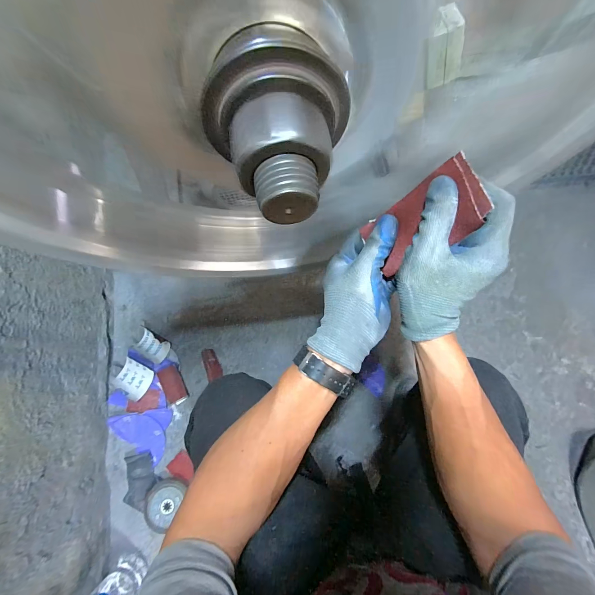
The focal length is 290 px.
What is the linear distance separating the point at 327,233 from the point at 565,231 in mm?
983

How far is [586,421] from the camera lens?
2.385ft

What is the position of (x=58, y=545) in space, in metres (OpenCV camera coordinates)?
(-0.448, 0.466, 0.564)

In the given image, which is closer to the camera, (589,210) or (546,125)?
(546,125)

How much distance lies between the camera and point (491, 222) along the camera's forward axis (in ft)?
0.753

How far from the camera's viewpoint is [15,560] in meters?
0.493

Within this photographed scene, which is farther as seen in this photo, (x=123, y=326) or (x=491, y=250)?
(x=123, y=326)

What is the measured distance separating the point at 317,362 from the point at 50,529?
0.657 metres

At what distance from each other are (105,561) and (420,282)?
88.6 centimetres

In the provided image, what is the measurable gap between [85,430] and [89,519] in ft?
0.597

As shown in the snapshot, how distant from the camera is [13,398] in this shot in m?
0.529

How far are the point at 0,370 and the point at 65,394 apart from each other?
0.143 m

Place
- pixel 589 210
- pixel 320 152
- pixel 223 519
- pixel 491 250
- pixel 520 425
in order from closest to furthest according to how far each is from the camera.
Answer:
pixel 320 152, pixel 491 250, pixel 223 519, pixel 520 425, pixel 589 210

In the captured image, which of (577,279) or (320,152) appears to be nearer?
(320,152)

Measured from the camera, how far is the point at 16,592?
0.486 metres

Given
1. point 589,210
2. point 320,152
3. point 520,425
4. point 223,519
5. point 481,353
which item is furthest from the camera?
point 589,210

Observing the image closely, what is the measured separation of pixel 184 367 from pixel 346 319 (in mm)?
645

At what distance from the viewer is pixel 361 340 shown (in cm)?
28.9

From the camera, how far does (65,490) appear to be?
1.961 ft

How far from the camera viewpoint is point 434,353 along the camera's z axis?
11.10 inches

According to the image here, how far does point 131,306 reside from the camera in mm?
850

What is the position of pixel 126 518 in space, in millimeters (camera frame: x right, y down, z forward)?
(-397, 515, 693)

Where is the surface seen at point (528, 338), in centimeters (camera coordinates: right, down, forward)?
(65.8, 11.6, 80.1)
